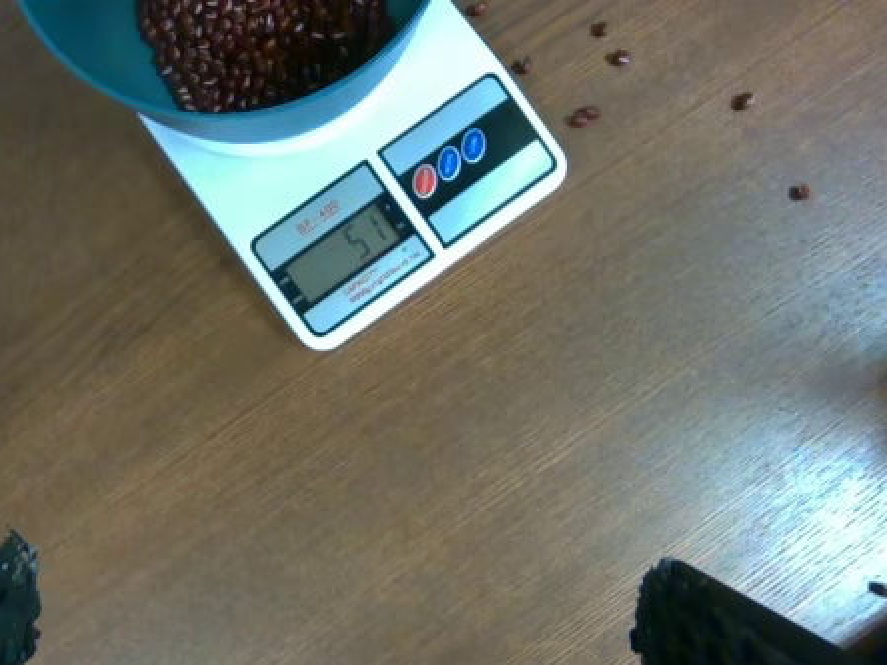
Question: What is the fingertip distance to the scale at <354, 206>?
Answer: Approximately 0.233 metres

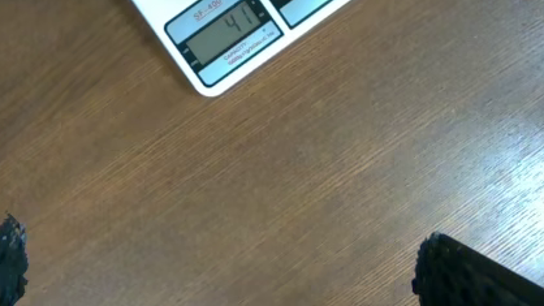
Question: What is the fingertip distance to the scale at <232, 0>?
Answer: Approximately 0.234 metres

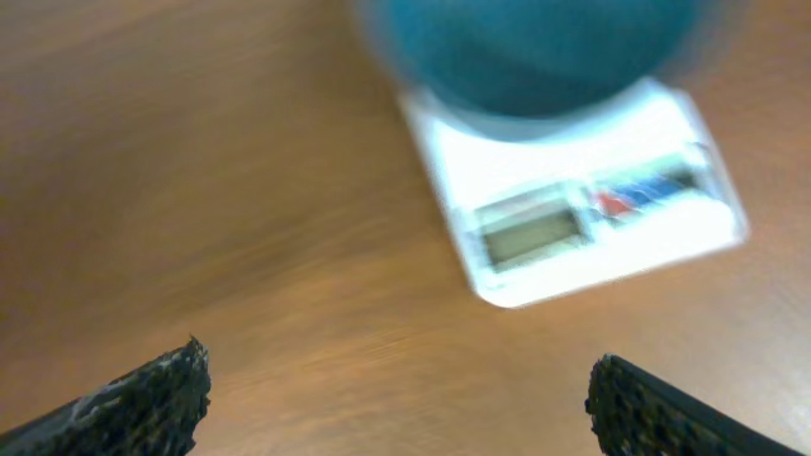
Question: What is the fingertip distance to the scale at <587, 196>?
Answer: Approximately 0.197 metres

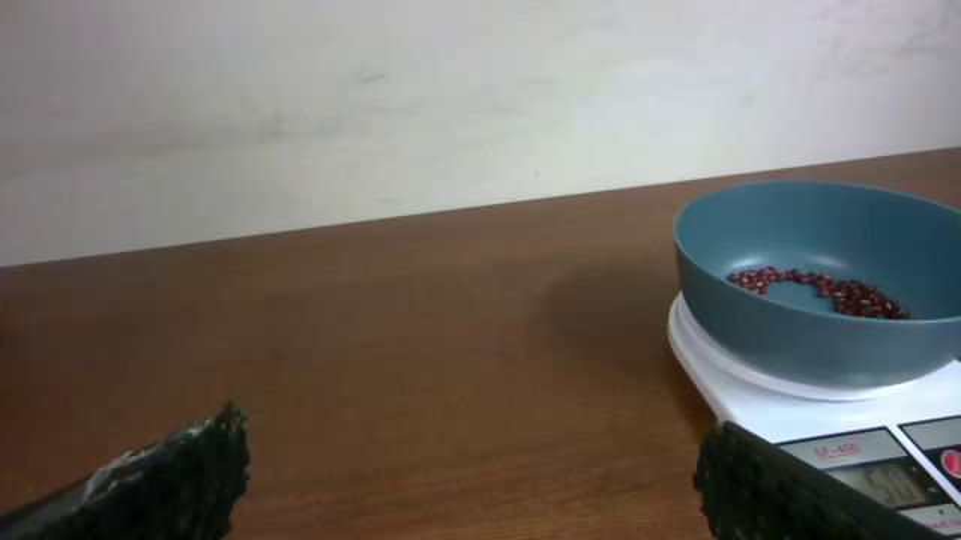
Question: What is the fingertip distance to the display at <882, 480>?
Answer: Approximately 0.256 metres

